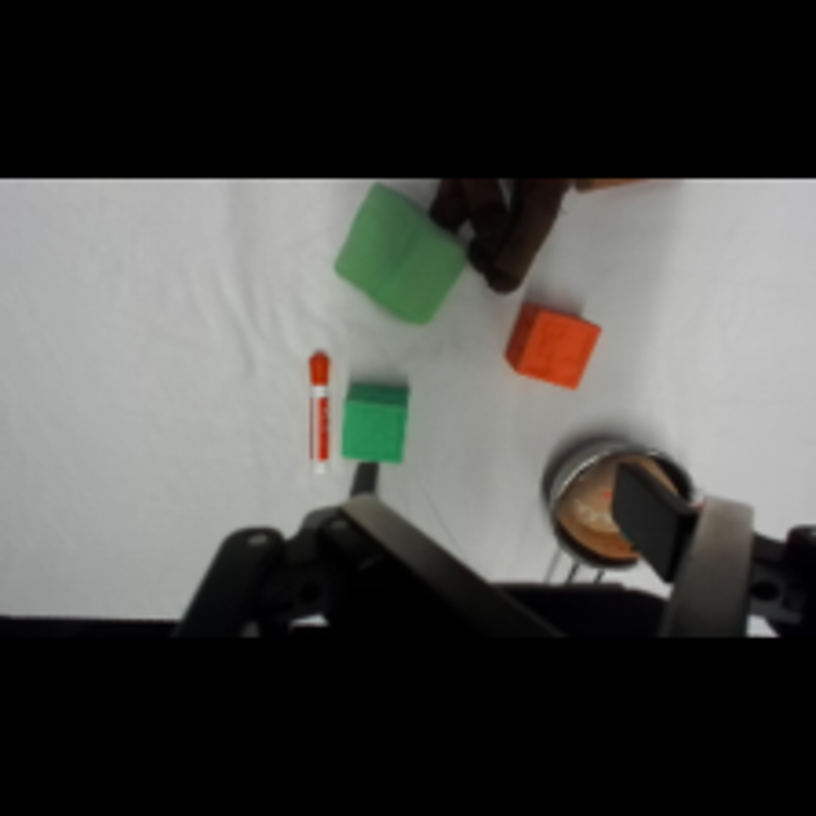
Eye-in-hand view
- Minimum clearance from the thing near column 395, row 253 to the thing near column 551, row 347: 5.9 cm
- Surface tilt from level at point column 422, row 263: 37°
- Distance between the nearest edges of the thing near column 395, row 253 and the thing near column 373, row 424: 6.4 cm
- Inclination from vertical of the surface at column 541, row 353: 83°
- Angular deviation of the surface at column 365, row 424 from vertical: 86°
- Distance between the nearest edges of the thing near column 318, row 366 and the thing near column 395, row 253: 7.3 cm
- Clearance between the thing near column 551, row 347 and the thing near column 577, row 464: 7.5 cm
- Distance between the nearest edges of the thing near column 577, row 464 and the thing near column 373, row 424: 14.6 cm
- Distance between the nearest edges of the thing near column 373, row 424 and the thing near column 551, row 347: 9.6 cm
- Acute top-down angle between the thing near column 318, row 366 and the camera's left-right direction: 85°
